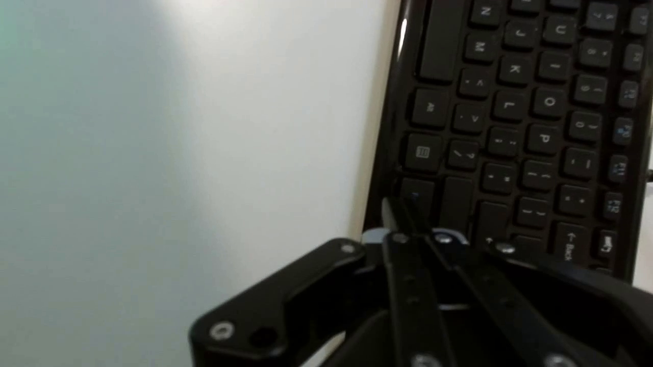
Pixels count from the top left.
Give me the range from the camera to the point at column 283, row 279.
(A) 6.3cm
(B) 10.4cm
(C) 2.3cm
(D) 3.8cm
(B)
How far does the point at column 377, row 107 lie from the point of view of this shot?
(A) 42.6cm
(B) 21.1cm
(B)
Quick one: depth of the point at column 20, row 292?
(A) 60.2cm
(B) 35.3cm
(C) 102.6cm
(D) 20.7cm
(D)
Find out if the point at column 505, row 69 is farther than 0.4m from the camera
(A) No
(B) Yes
(A)
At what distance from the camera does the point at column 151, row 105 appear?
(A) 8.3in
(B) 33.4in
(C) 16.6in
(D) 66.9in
(A)
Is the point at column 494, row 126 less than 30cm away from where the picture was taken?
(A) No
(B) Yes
(B)
